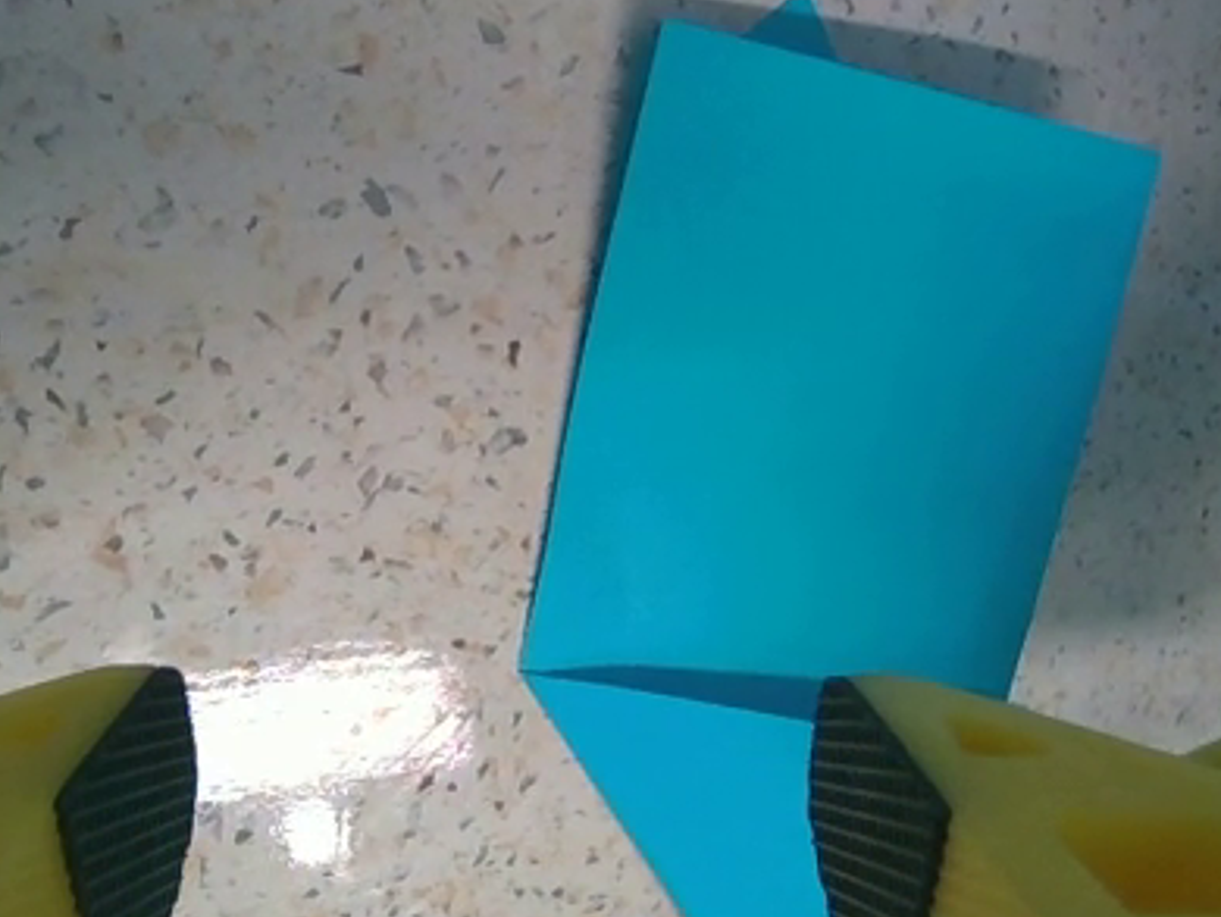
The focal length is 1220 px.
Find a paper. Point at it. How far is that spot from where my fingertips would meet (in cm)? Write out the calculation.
Where the fingertips would meet: at (501, 727), depth ≈ 9.3 cm
Paper: at (865, 280), depth ≈ 18.8 cm
Ahead = object depth - fingertip depth = 18.8 - 9.3 = 9.5 cm
Right of the fingertips ≈ 5.7 cm
Down from the fingertips ≈ -3.4 cm
Distance = √(ahead² + right² + down²) = √(9.5² + 5.7² + (-3.4)²) = 11.6 cm
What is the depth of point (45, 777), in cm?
7.1
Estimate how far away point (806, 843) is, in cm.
20.2
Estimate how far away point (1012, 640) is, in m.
0.209
